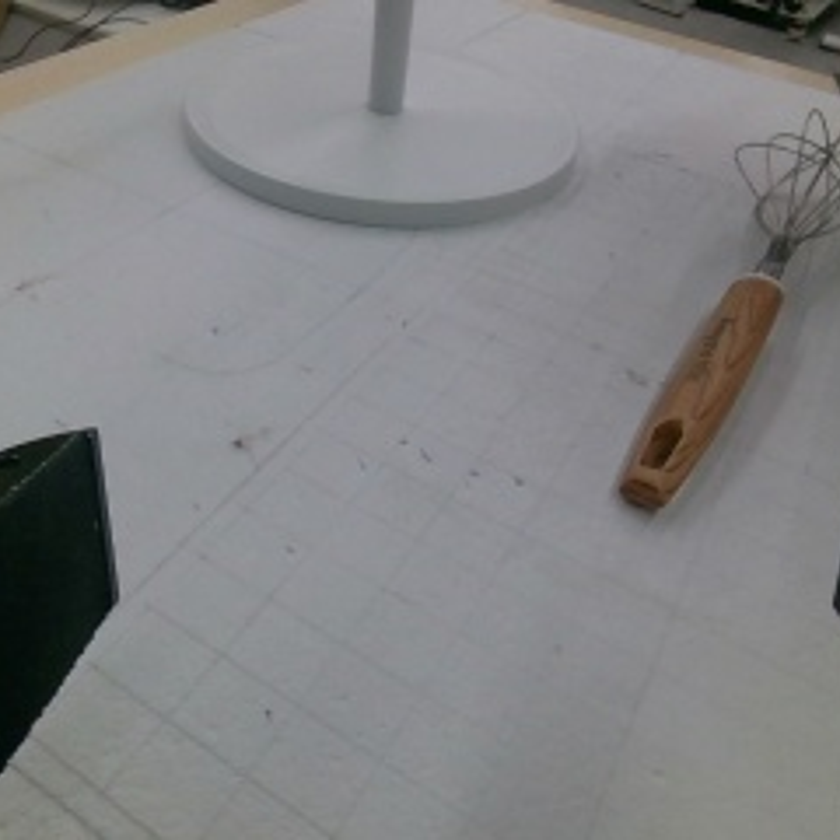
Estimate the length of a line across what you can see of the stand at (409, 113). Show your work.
Real span ≈ 20.9 cm
Edges: (183, 113), (568, 113)
Span in pixels = 568 − 183 = 385 px
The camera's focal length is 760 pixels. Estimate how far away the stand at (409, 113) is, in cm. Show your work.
Distance = focal length × real span ÷ span in pixels = 760 × 20.9 ÷ 385 = 41.3 cm
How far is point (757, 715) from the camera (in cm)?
19.4
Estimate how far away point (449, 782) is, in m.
0.175
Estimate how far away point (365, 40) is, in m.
0.516
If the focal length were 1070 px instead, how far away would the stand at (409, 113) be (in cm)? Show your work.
Distance = focal length × real span ÷ span in pixels = 1070 × 20.9 ÷ 385 = 58.1 cm
